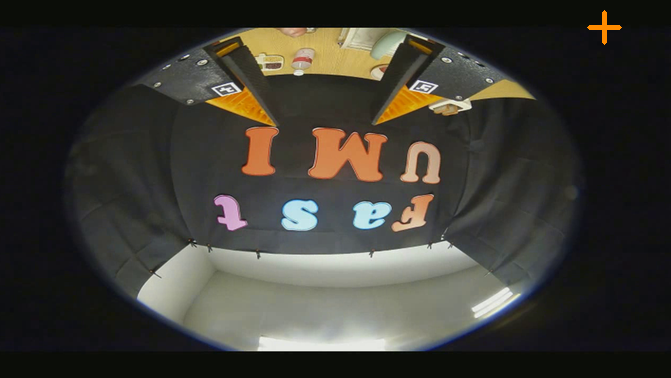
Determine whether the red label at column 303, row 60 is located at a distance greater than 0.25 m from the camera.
Yes

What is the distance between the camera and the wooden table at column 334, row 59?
0.512 m

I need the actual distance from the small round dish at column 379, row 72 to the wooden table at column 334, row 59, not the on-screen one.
0.203 m

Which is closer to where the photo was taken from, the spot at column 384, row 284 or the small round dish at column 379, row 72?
The small round dish at column 379, row 72

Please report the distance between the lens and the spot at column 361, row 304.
1.191 m

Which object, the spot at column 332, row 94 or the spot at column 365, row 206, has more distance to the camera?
The spot at column 365, row 206

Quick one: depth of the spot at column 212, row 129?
0.582 m

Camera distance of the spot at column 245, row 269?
1.269 m

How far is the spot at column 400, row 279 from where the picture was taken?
1.399 m

